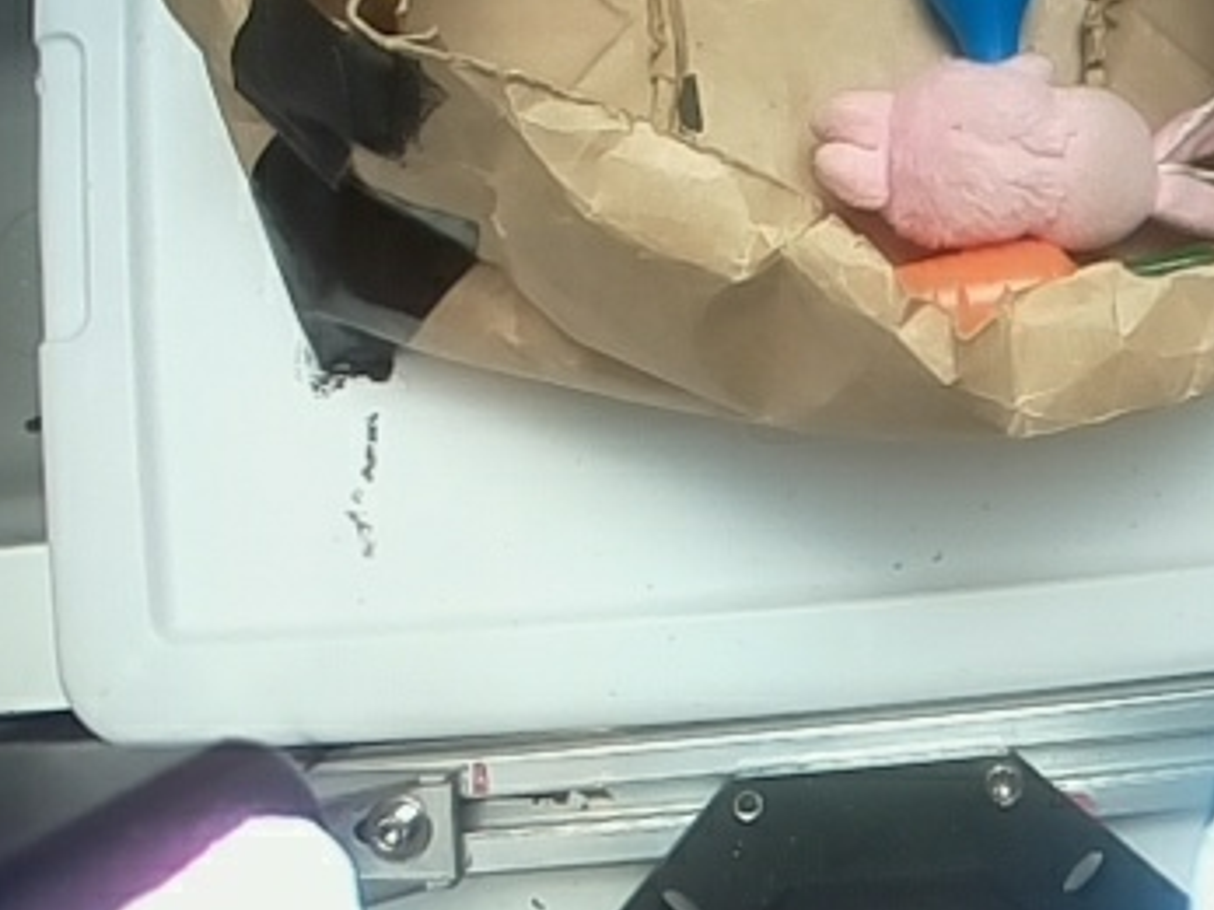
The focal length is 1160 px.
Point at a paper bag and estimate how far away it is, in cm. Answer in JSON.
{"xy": [523, 22], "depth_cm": 29.1}
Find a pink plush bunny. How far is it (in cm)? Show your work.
Position in the image: (988, 152)
Edge pixels: (1052, 239), (1055, 85)
Apparent size = √((1055 - 1052)² + (239 - 85)²) = 154 px
Actual size ≈ 3.4 cm
Depth = focal length × actual size / apparent size = 1160 × 3.4 / 154 = 25.6 cm
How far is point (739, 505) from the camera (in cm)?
28.2
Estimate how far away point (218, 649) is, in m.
0.284
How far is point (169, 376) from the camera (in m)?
0.291
